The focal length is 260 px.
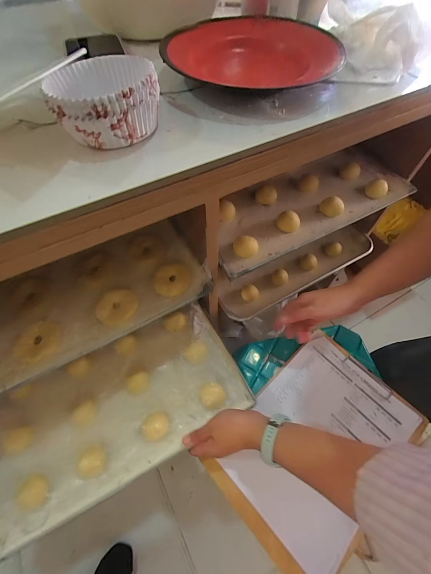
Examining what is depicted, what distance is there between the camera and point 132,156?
250 mm

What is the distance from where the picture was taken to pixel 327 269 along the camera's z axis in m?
0.631

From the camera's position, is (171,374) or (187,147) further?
(171,374)

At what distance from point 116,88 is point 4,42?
32.0 cm

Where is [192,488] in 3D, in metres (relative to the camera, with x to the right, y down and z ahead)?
(-0.070, 0.609, 0.775)

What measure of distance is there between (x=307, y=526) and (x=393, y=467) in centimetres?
27.1

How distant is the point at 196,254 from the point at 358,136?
26.0 cm

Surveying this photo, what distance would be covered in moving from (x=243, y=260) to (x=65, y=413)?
1.258 ft

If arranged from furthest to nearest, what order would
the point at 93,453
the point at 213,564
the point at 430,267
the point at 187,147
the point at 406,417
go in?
1. the point at 213,564
2. the point at 406,417
3. the point at 93,453
4. the point at 430,267
5. the point at 187,147

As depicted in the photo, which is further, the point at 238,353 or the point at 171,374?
the point at 238,353

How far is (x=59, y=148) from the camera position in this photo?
0.837 ft

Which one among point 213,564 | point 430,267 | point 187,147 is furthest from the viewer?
point 213,564

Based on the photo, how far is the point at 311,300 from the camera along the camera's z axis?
1.316 feet

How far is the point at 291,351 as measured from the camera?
51.9 cm

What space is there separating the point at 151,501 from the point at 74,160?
2.985ft

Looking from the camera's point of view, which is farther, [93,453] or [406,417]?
[406,417]

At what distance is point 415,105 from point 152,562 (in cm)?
111.2

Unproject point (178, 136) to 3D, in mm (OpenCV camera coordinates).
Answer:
(-39, -156, 266)

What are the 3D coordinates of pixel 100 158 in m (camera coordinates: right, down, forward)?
(-0.110, -0.123, 0.247)

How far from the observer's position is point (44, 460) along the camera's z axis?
1.272 feet

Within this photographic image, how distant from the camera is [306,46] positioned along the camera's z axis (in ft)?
1.077

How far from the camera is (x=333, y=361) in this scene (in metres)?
0.501

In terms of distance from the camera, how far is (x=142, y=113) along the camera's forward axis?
236mm
